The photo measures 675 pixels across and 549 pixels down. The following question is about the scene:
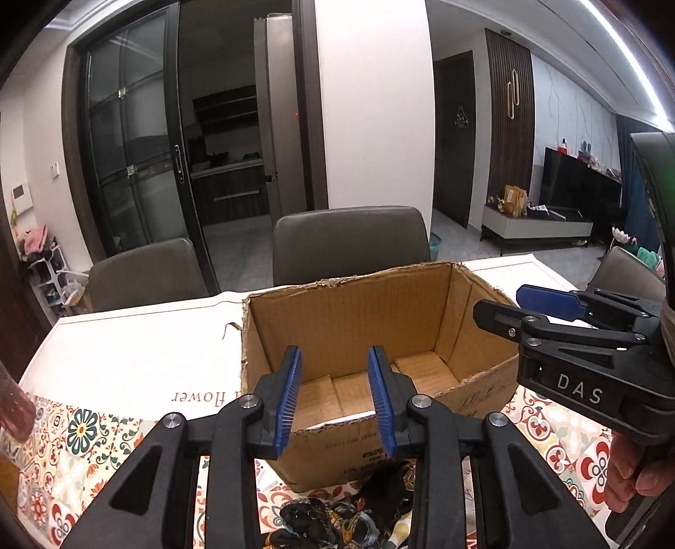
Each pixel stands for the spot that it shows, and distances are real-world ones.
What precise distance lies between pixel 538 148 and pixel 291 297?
3.18 m

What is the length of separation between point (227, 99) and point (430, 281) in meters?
3.41

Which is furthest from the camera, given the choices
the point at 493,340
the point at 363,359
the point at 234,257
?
the point at 234,257

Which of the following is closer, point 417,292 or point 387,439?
point 387,439

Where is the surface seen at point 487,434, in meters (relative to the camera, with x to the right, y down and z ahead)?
(0.046, 0.045, 0.060)

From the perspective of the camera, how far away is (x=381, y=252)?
0.59m

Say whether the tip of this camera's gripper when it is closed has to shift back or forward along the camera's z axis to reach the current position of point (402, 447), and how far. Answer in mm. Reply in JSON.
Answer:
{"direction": "back", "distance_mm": 67}

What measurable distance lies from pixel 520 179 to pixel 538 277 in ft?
7.91

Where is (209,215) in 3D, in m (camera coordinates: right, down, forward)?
(-1.602, -0.925, 2.969)

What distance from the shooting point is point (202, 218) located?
9.751ft

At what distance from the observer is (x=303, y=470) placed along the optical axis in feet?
0.50

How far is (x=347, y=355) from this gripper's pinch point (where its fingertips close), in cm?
18.0

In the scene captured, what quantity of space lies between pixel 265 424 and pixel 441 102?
3.66m

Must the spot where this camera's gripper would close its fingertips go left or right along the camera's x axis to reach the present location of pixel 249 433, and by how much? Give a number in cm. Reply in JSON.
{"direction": "left", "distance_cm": 2.6}

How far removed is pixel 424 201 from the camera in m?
1.32

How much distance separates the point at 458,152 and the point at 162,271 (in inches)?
122.09

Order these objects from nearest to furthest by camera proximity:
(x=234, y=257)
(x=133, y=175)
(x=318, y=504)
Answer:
(x=318, y=504)
(x=133, y=175)
(x=234, y=257)

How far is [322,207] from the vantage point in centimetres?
127.2

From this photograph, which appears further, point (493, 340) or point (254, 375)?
point (493, 340)

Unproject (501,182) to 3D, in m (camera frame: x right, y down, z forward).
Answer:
(1.672, -1.054, 2.059)

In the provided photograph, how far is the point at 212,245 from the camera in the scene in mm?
2573

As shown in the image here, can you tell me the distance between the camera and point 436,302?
296 millimetres

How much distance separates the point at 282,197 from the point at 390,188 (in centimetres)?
61.9

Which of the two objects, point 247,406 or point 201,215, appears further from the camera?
point 201,215

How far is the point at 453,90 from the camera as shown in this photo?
215.6 cm

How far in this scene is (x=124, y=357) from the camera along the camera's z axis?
35.6 cm

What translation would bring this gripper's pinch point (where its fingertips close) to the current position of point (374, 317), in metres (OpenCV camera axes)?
(0.044, -0.002, 0.152)
